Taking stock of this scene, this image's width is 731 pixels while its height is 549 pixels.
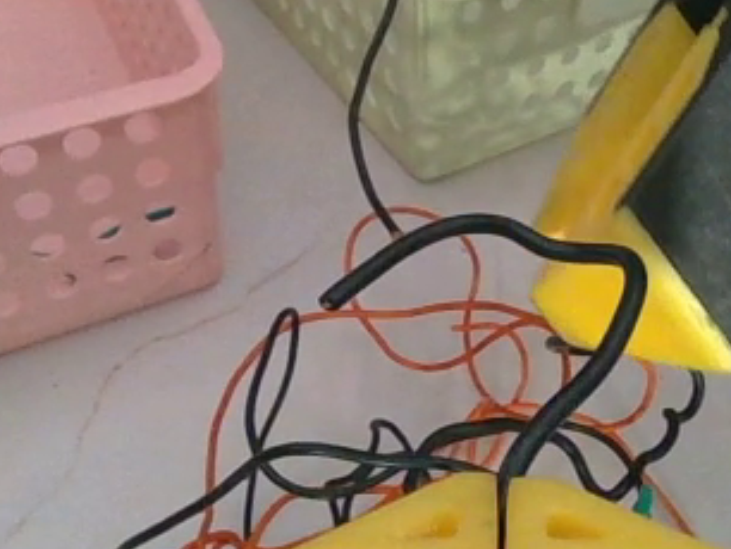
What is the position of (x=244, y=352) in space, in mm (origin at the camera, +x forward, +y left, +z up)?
(278, 33, -21)

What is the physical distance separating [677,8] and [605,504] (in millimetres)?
138

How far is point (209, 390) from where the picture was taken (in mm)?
269

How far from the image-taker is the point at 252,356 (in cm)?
27.7

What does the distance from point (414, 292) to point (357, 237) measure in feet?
0.10

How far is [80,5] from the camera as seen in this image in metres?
0.40

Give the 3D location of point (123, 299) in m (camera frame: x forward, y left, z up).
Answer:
(0.281, 0.068, -0.006)

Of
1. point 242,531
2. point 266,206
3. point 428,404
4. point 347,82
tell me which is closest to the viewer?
point 242,531

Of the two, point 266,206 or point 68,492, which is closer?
point 68,492

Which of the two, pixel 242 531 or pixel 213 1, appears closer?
pixel 242 531

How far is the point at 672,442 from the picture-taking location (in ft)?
0.81

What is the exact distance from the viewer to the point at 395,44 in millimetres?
287

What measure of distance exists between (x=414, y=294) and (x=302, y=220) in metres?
0.05

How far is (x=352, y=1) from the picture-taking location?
0.30 meters

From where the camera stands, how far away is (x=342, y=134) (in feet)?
1.13

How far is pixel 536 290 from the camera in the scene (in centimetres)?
17.6

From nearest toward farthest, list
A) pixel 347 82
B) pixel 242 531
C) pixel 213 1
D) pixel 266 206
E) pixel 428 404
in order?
1. pixel 242 531
2. pixel 428 404
3. pixel 266 206
4. pixel 347 82
5. pixel 213 1

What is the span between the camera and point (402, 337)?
11.01 inches

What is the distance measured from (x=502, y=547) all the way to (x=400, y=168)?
10.25 inches

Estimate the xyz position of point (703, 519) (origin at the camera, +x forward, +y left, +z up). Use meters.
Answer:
(0.235, -0.085, -0.062)

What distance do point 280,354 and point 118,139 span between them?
0.260 feet

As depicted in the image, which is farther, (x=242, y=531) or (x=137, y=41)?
(x=137, y=41)

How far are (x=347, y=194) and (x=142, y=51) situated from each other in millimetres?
86
